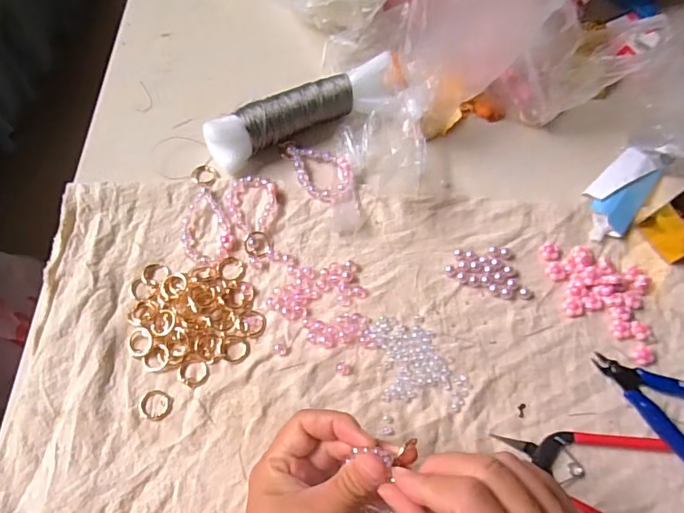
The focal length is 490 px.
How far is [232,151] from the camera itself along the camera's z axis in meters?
0.441

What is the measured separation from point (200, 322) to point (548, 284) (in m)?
0.289

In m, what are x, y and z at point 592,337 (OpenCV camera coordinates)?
(0.197, 0.067, 0.409)

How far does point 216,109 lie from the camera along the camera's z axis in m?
0.495

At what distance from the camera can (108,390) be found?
0.352 m

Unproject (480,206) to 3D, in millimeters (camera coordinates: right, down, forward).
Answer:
(120, -42, 462)

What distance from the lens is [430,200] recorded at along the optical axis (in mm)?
457

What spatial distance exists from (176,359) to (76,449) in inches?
3.77

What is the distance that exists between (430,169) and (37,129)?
3.018 feet

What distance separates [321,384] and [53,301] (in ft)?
0.744

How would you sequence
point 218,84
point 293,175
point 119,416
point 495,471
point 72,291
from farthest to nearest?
1. point 218,84
2. point 293,175
3. point 72,291
4. point 119,416
5. point 495,471

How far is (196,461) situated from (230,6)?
18.71 inches

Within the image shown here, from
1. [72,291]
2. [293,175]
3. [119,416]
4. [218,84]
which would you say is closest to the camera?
[119,416]

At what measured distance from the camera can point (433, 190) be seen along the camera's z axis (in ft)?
1.518

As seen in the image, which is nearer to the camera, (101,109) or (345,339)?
(345,339)

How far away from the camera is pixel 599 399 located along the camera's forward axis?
38.5 cm

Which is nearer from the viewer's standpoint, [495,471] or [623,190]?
[495,471]

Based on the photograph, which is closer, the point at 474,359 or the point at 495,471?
the point at 495,471

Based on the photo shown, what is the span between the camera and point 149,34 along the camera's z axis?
20.87 inches

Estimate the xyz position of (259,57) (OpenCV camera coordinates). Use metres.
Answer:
(-0.088, -0.201, 0.533)

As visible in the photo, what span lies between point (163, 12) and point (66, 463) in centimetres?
46.7

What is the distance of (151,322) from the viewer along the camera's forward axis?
14.87 inches

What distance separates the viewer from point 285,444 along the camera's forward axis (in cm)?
28.8
